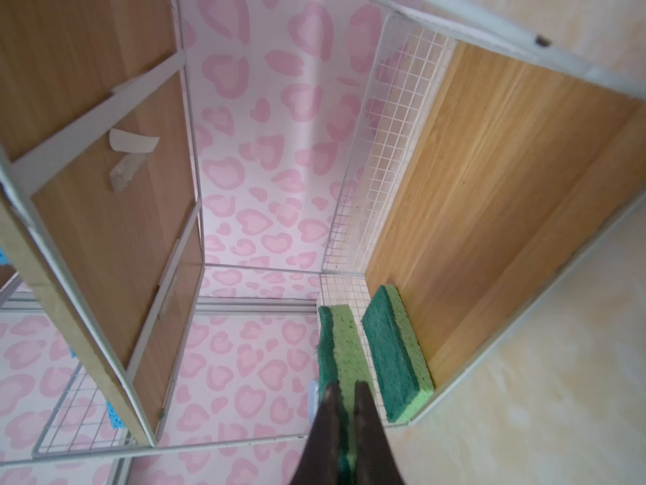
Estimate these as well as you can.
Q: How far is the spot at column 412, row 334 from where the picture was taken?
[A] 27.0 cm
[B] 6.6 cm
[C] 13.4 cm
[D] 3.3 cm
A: [A] 27.0 cm
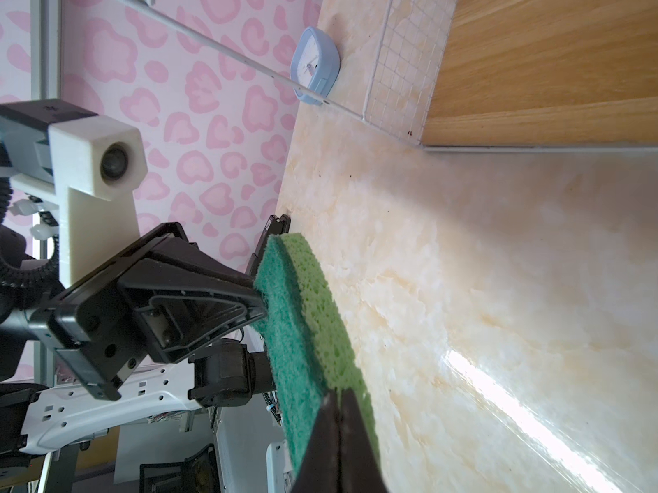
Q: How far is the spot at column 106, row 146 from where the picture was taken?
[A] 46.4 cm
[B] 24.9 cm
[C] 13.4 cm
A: [C] 13.4 cm
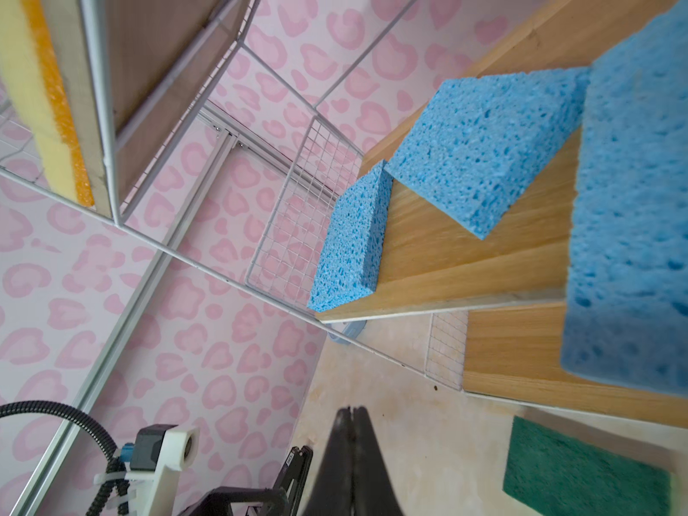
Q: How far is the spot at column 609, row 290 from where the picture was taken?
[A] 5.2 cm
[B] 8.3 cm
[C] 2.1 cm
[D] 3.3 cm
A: [B] 8.3 cm
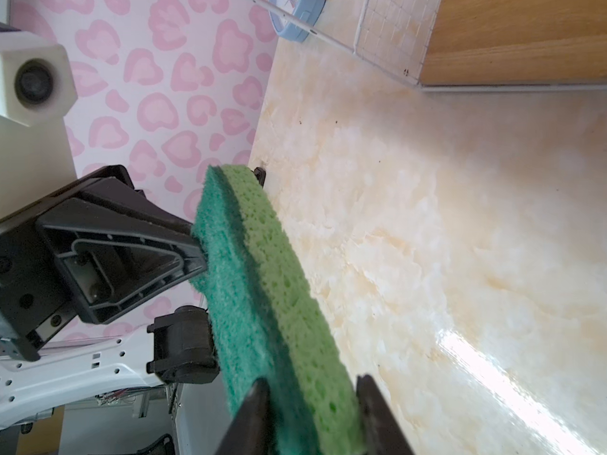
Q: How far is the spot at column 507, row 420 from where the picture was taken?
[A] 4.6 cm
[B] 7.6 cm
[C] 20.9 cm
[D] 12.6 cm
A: [C] 20.9 cm
